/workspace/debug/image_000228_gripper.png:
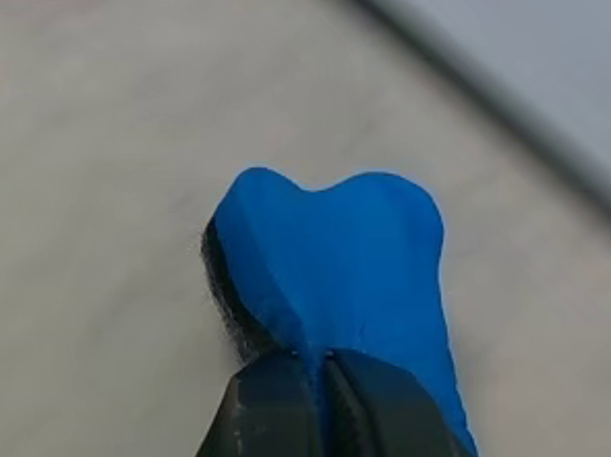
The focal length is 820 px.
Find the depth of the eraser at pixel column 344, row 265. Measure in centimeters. 11.9
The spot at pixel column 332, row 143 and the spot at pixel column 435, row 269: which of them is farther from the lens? spot at pixel column 332, row 143
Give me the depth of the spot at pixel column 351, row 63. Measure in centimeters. 18.0
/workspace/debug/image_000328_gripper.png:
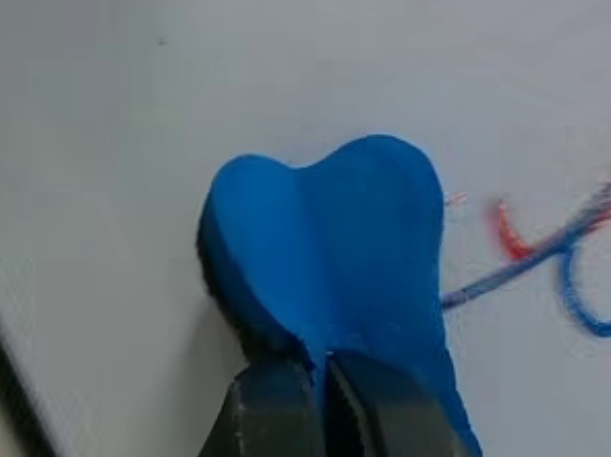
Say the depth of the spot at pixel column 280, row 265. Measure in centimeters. 11.0
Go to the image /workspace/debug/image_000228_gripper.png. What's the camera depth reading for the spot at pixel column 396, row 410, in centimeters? 7.6
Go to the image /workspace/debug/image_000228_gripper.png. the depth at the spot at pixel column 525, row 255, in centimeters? 16.0
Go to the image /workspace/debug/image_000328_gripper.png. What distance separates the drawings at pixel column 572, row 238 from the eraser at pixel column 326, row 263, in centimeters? 3.7
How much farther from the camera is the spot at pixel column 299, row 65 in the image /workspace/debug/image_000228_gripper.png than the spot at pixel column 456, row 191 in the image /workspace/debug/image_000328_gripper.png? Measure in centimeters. 4.8
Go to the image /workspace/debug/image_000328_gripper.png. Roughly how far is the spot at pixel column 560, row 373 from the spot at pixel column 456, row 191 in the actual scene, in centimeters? 3.1
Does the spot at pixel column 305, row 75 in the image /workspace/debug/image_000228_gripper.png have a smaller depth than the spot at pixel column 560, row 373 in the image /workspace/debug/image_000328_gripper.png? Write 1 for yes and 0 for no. 0
